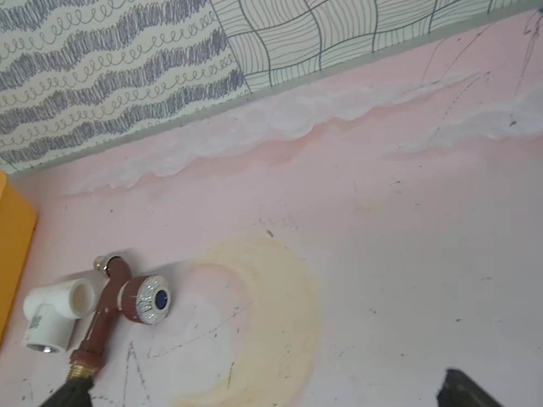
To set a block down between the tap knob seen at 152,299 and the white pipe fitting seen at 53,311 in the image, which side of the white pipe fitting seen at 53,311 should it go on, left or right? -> Right
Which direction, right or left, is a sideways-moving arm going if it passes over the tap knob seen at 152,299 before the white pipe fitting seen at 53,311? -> Left
